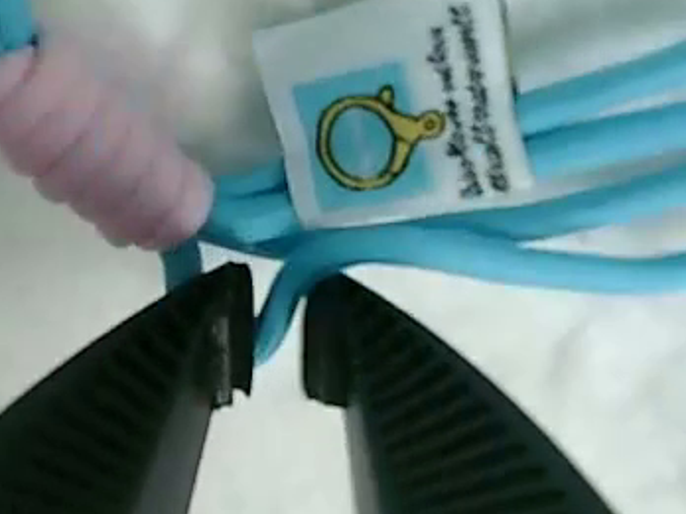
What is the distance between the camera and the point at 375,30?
0.132m

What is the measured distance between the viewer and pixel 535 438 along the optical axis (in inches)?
4.04

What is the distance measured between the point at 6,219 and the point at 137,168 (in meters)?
0.038

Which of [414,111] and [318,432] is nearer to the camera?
[414,111]

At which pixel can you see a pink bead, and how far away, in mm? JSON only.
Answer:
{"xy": [77, 162], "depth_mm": 135}

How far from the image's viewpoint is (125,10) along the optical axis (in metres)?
0.135

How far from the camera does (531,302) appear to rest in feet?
0.562

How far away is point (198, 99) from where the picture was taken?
14.6 cm

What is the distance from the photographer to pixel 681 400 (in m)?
0.187

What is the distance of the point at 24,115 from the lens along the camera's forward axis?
0.425 ft

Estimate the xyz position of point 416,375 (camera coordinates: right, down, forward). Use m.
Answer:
(0.009, 0.014, 0.113)

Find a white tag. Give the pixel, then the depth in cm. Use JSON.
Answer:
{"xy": [393, 107], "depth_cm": 13.9}

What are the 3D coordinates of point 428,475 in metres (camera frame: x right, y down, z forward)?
(0.009, 0.022, 0.096)

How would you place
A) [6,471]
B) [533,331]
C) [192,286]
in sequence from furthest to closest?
[533,331]
[192,286]
[6,471]

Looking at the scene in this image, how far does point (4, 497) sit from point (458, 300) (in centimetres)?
10.0

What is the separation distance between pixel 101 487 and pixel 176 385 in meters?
0.019

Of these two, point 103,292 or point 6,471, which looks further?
point 103,292

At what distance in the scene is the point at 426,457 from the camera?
99 millimetres
